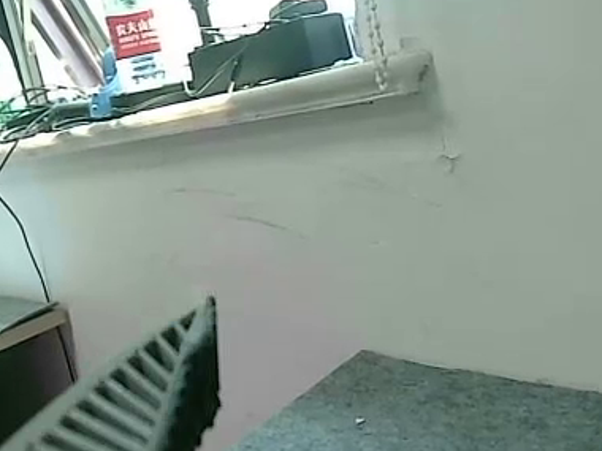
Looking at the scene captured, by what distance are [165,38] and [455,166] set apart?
44.5 cm

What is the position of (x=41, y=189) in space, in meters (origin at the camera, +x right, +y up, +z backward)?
(-0.386, 0.054, -1.060)

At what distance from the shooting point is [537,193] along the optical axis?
0.54 metres

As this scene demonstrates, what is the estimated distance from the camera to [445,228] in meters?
0.60

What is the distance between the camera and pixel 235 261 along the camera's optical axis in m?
0.80

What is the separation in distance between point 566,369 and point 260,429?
24.7 cm

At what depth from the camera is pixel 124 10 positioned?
2.751ft

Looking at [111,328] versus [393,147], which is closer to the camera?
[393,147]

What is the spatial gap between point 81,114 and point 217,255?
300 mm

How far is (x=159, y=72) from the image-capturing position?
0.87 meters

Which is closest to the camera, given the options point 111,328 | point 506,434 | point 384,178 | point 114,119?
point 506,434

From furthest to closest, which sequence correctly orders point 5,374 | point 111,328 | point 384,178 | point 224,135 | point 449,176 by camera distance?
point 5,374, point 111,328, point 224,135, point 384,178, point 449,176

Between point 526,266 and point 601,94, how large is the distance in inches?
5.69

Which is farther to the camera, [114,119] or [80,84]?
[80,84]

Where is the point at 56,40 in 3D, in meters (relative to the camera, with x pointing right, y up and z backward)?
(-0.439, 0.333, -1.266)

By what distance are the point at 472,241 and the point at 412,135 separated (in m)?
0.10

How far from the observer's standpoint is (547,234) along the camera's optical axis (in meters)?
0.54

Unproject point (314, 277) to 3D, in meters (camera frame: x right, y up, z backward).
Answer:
(0.013, -0.052, -0.721)

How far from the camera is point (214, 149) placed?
77.2 cm

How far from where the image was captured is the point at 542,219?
54.1 centimetres

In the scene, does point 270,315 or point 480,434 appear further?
point 270,315

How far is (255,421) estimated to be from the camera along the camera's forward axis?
2.786 ft

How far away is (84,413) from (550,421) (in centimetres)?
48.9
